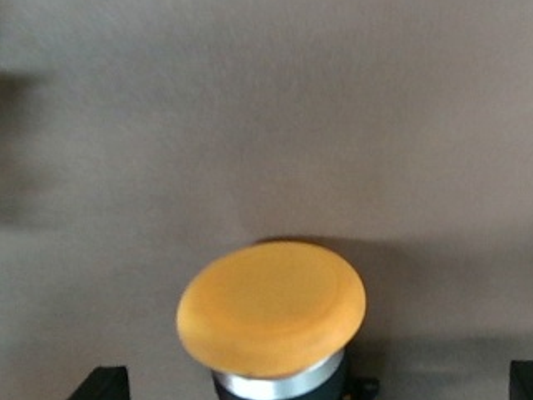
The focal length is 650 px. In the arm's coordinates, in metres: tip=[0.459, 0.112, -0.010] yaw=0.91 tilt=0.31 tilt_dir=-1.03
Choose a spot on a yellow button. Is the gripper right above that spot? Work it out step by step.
Yellow button: pixel (271, 369)
Spot straight below the gripper: (323, 378)
Error right in the image: about -0.003 m
Error up in the image: about 0.032 m
Image right, in the arm's axes = (cos(yaw), sin(yaw)) = (cos(0.91), sin(0.91)) = (0.614, 0.790)
Image up, in the arm's axes = (-sin(yaw), cos(yaw)) = (-0.790, 0.614)
Move = error right * image right + error up * image up = -0.003 * (0.614, 0.790) + 0.032 * (-0.790, 0.614) = (-0.027, 0.017) m
New position = tip + move = (0.459, 0.112) + (-0.027, 0.017) = (0.432, 0.129) m
Length of the move = sqrt((-0.027)^2 + 0.017^2) = 0.032 m
Lined up (within 0.02 m)? 0.032 >= 0.02, so no
